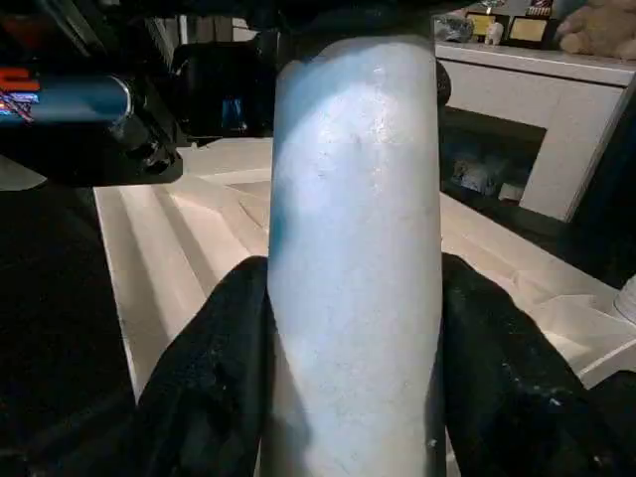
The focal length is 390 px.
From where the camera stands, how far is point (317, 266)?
0.078 meters

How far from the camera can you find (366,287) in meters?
0.076

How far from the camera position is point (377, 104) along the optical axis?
8.1 cm

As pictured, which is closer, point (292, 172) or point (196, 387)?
point (196, 387)

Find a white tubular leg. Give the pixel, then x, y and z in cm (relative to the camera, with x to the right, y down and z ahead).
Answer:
(352,268), at (0.7, 0.5, 7.6)

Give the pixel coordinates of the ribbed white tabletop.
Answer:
(189, 233)

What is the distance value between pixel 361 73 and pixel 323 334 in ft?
0.179

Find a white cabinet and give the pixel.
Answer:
(543, 128)

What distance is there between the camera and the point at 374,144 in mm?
80

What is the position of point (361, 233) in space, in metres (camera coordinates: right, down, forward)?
(0.009, -0.002, 0.077)

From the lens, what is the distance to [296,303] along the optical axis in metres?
0.079

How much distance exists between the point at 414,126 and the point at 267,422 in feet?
0.232

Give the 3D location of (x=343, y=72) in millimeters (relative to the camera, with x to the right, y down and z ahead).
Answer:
(6, -36, 83)

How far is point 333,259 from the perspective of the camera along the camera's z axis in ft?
0.254

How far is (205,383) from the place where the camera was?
0.205 ft

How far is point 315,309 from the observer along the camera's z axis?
0.077m

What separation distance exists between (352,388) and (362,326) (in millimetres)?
12

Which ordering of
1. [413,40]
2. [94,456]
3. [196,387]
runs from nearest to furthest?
[196,387]
[413,40]
[94,456]

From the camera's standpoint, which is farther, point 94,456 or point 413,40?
point 94,456
